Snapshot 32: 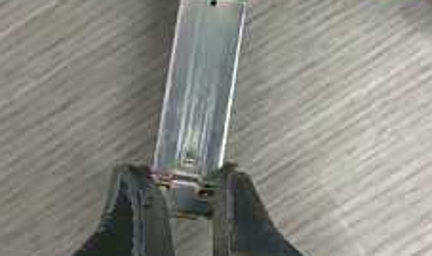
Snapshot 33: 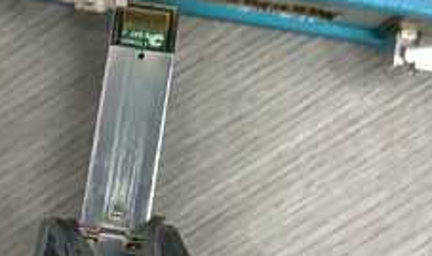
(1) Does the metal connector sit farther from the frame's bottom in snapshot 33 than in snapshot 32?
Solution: no
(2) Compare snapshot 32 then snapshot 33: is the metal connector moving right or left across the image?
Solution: left
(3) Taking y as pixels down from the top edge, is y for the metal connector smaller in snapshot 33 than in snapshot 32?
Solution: no
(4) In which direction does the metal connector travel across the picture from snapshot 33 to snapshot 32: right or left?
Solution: right
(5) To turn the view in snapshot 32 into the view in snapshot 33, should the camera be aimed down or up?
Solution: up
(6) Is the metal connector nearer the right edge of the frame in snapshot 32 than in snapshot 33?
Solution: yes
